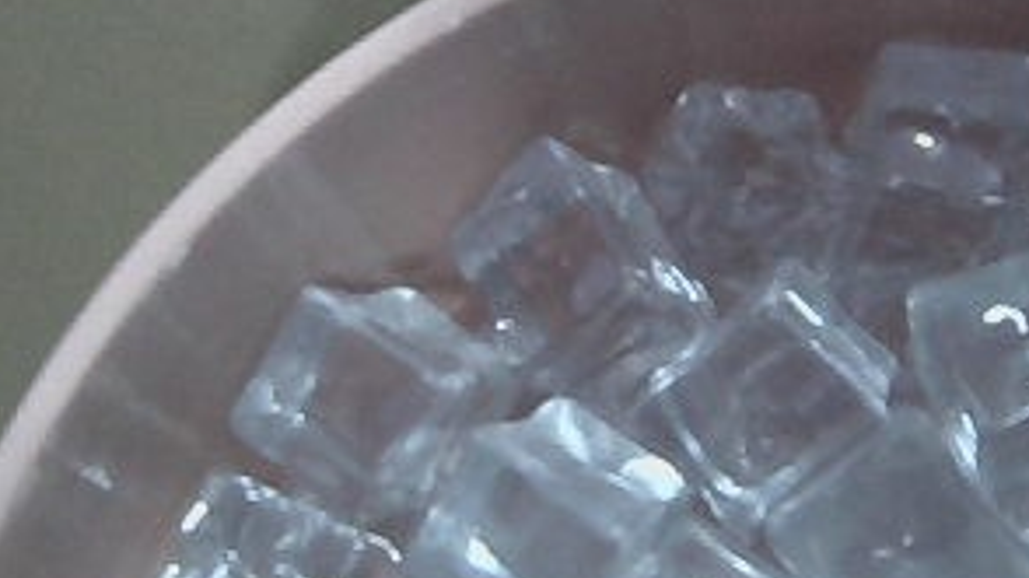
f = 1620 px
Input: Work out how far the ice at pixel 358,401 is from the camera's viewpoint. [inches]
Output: 7
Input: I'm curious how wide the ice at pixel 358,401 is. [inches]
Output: 1
